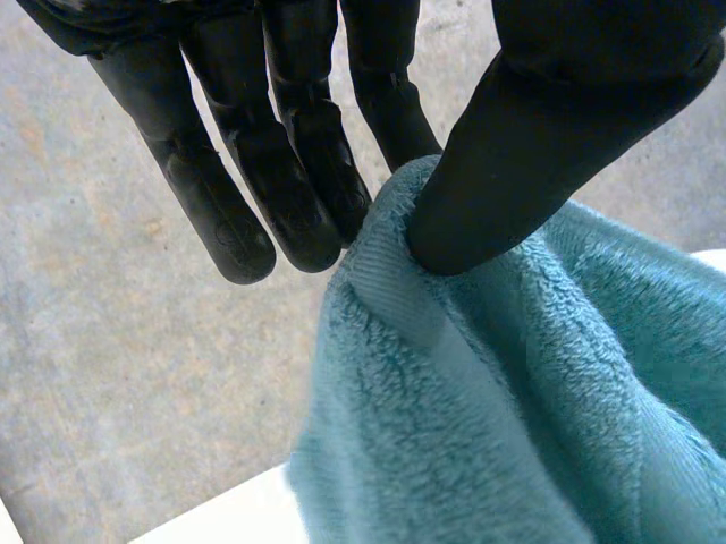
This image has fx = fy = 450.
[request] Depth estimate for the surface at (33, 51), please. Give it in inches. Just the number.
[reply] 24.5
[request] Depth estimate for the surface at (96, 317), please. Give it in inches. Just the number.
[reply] 25.1
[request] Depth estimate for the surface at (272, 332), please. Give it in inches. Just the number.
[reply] 27.4
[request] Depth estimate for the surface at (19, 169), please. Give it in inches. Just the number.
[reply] 24.3
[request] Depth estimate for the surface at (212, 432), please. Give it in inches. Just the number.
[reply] 26.5
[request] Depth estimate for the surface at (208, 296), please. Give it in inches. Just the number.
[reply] 26.5
